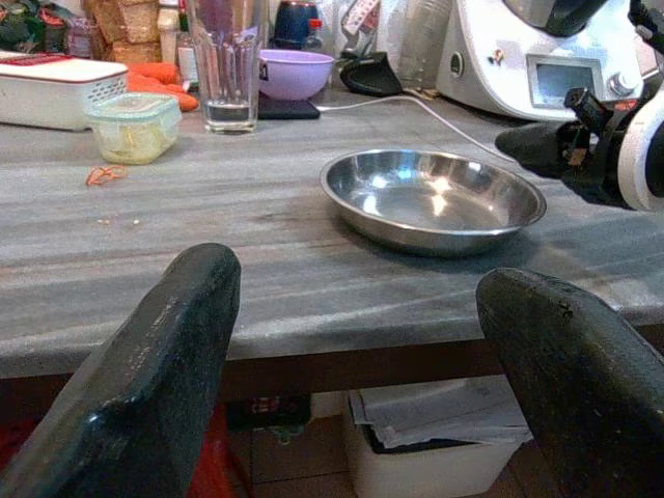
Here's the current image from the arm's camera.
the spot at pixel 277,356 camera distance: 8.0 in
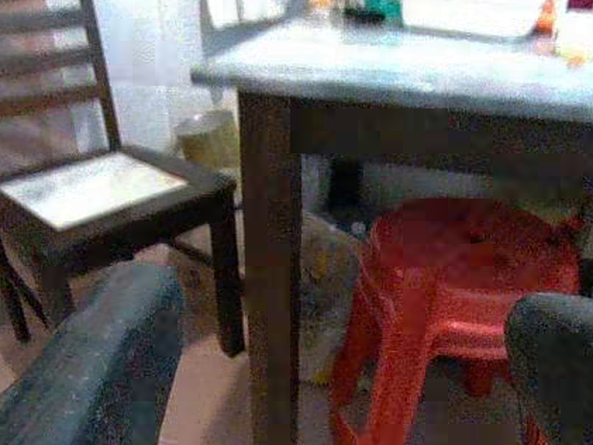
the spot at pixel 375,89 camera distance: 22.3 in
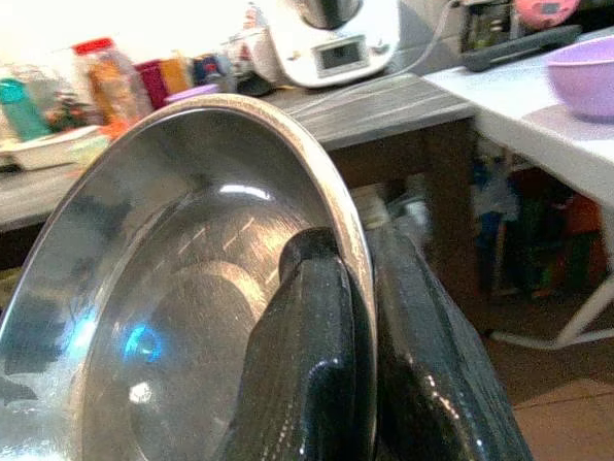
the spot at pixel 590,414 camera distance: 34.3 in
